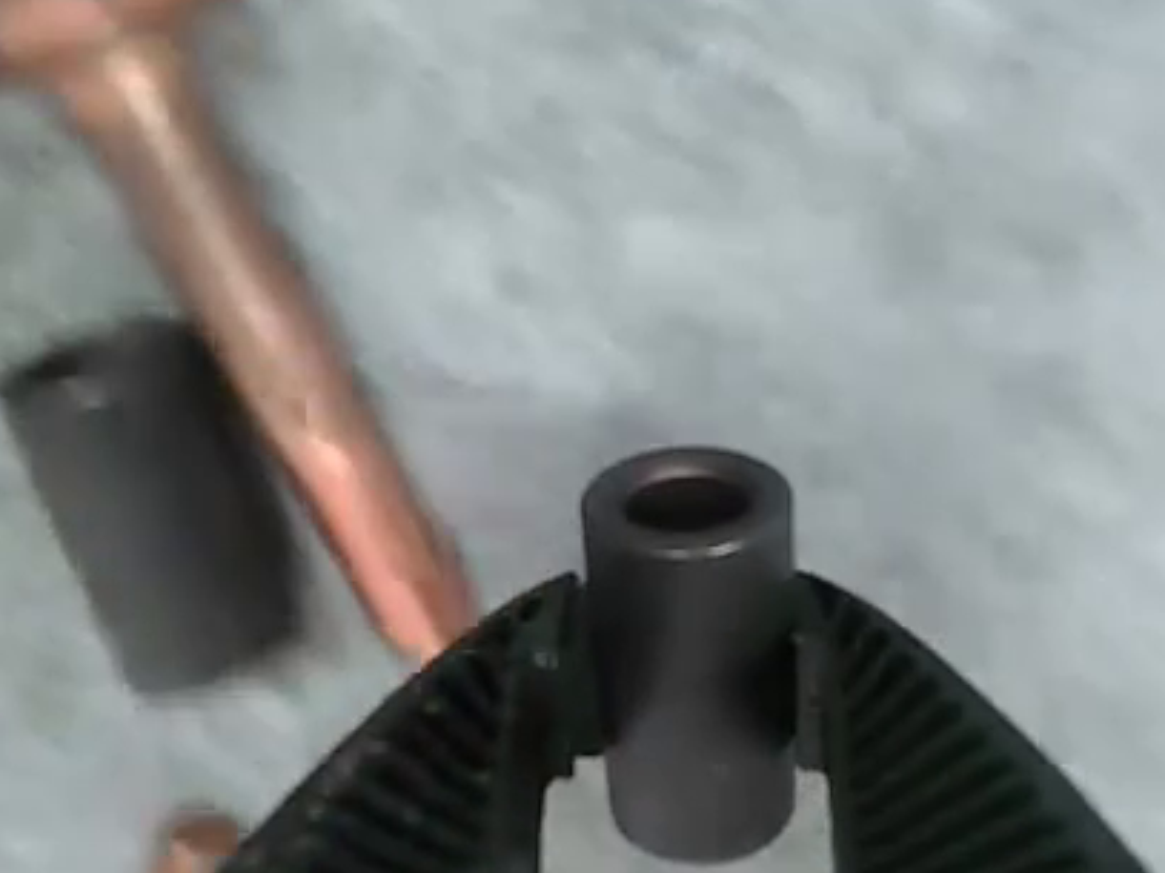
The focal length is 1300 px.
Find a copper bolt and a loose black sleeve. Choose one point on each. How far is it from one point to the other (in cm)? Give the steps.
Copper bolt: pixel (224, 273), depth ≈ 11.7 cm
Loose black sleeve: pixel (150, 510), depth ≈ 12.1 cm
Gap across the image ≈ 2.3 cm
Depth gap = 12.1 − 11.7 = 0.4 cm
Distance = √(gap across the image² + depth gap²) = √(2.3² + 0.4²) = 2.3 cm
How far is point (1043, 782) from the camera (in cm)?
9.7
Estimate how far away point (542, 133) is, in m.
0.122
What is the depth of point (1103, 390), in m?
0.139
